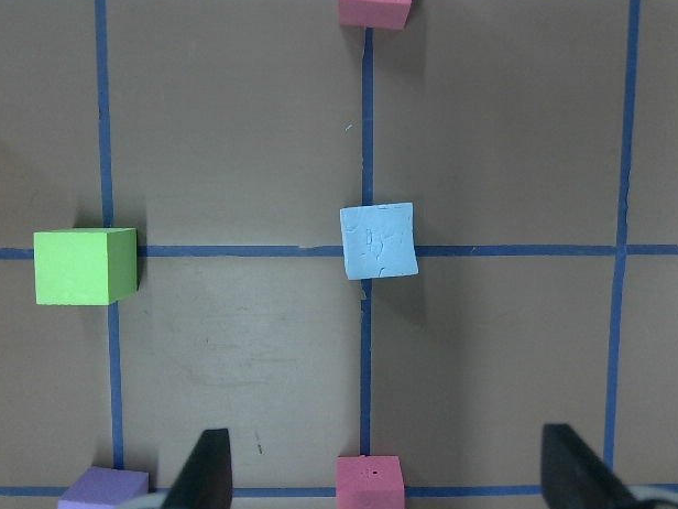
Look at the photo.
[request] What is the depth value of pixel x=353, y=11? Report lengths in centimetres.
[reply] 42.5 centimetres.
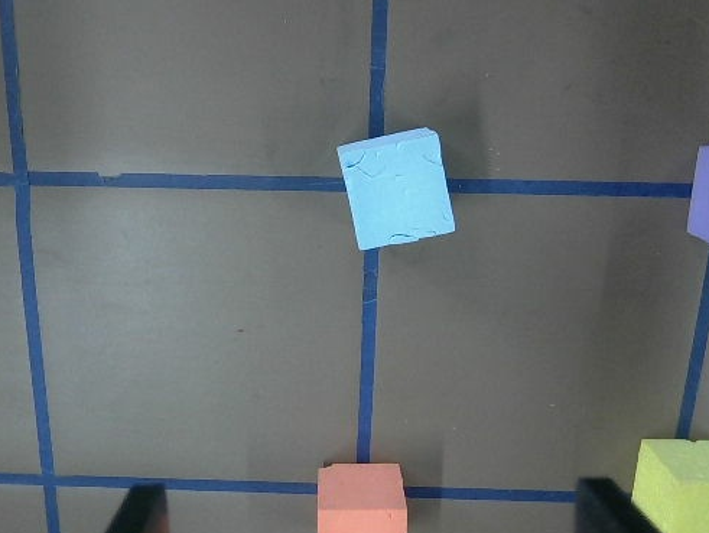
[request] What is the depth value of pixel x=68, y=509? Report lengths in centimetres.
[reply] 52.6 centimetres.
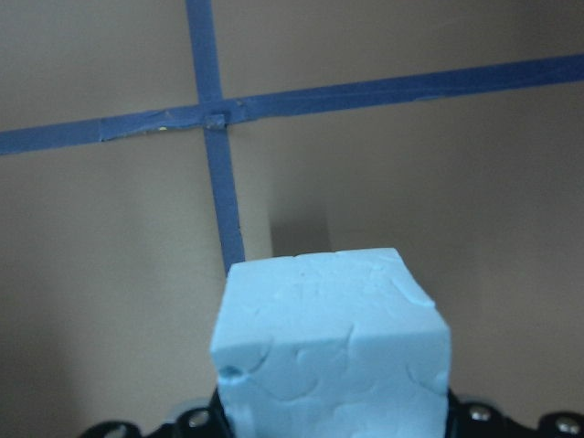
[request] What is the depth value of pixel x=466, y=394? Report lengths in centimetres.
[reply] 19.0 centimetres.
